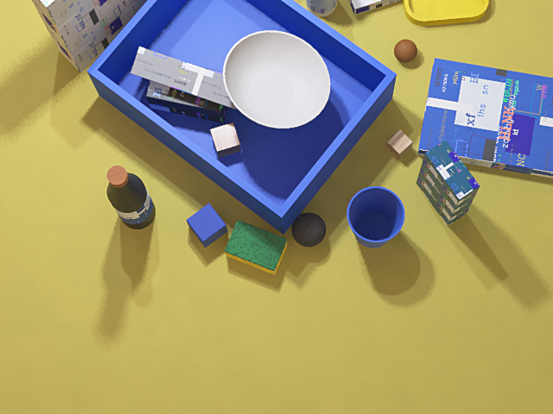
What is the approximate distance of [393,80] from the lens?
204.6 centimetres

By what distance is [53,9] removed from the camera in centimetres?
192.0

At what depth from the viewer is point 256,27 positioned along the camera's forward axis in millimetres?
2184

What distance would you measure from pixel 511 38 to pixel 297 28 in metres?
0.369

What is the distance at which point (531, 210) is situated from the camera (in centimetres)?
209.4

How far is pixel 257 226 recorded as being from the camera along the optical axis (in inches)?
82.72

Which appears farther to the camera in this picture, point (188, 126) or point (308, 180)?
point (188, 126)

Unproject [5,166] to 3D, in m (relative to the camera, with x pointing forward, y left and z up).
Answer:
(2.139, 0.457, 0.068)

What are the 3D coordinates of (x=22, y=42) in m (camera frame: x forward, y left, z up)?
(2.193, 0.439, 0.285)

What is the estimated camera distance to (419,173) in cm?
204.9

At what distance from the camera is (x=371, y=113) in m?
2.064

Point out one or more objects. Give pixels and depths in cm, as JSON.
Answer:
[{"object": "cube", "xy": [225, 140], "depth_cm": 209.5}, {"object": "block", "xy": [206, 225], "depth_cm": 205.6}]

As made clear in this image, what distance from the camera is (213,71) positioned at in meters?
2.102

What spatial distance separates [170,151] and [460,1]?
563 millimetres

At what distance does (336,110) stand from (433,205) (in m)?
0.230

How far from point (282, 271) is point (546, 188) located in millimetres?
459
